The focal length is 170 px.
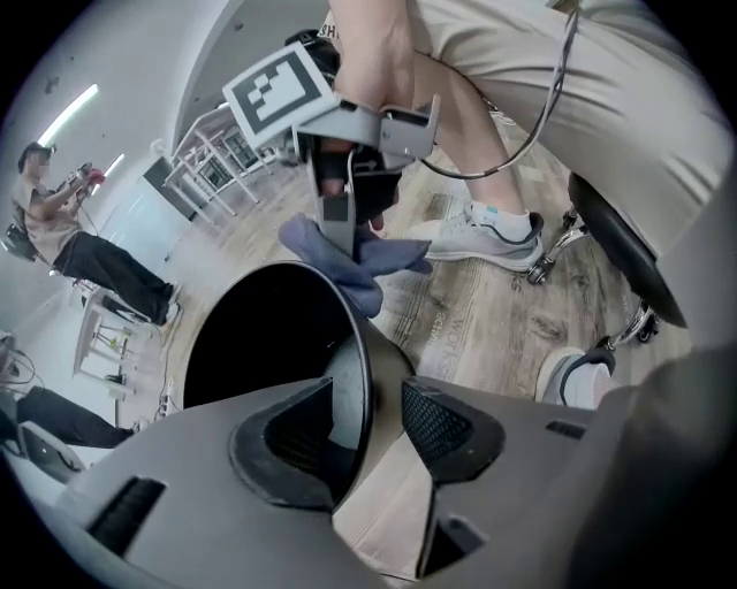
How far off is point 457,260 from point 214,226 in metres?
2.22

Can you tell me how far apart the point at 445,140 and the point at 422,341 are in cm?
35.8

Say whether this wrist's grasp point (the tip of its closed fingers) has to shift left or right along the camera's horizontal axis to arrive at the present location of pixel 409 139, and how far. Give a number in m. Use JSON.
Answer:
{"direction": "right", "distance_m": 0.023}

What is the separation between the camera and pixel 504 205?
0.787ft

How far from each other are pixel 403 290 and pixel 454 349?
0.16 metres

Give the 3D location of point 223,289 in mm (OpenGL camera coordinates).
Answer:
(-704, 23, -691)

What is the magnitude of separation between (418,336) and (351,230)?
9.90 inches

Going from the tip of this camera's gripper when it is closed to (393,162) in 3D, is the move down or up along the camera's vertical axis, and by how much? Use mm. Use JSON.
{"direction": "up", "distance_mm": 163}

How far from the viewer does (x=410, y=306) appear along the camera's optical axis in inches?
14.11

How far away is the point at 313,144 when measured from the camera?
98 millimetres

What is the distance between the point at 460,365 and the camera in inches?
10.80

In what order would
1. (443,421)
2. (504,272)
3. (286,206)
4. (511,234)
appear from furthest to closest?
(286,206), (504,272), (511,234), (443,421)

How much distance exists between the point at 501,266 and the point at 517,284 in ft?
0.17

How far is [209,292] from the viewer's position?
0.75 metres

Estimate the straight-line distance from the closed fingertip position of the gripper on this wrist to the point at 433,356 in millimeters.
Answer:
224

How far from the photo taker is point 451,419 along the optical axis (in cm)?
6.0

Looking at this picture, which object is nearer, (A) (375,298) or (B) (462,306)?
(A) (375,298)

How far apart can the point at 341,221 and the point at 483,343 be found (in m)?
0.30

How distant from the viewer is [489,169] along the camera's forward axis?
210 millimetres

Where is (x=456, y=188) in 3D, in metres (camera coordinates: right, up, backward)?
(0.288, 0.357, -0.497)

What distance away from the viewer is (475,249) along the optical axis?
32.7 cm

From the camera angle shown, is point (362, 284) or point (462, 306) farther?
point (462, 306)

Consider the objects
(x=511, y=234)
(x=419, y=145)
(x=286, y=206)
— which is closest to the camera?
(x=419, y=145)

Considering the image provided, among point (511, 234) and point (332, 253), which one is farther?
point (511, 234)

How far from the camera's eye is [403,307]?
0.36 meters

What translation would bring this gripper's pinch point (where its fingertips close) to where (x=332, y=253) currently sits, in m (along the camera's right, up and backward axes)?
(-0.042, 0.089, -0.039)

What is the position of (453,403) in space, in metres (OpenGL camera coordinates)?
(0.037, -0.049, -0.067)
